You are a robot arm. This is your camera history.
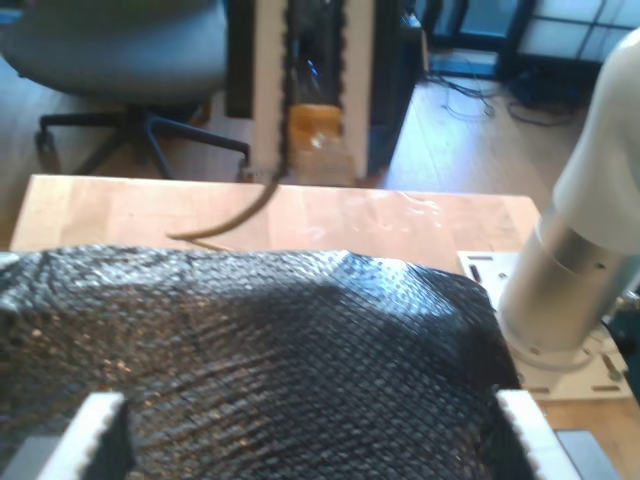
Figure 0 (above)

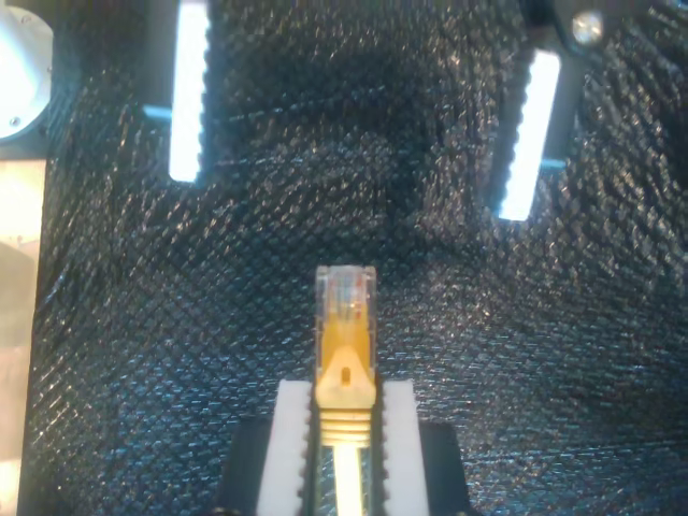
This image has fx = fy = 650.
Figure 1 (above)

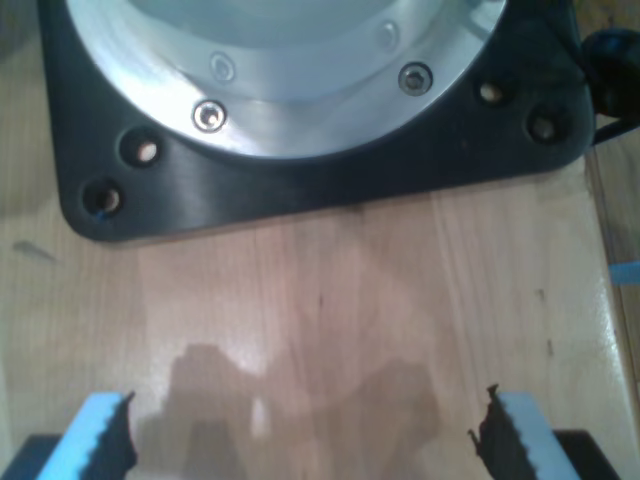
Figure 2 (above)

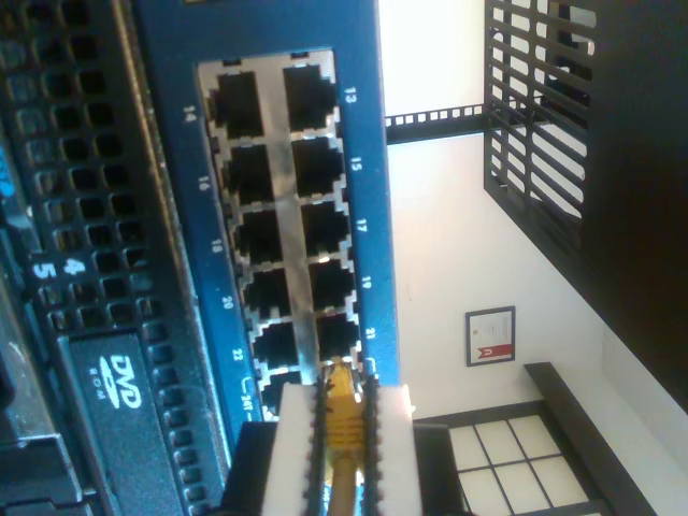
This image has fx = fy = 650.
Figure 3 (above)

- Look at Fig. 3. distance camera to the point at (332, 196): 5 inches
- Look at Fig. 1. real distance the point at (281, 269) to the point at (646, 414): 10 inches
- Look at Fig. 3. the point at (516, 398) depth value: 165 inches
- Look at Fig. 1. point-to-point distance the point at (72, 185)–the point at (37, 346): 5 inches
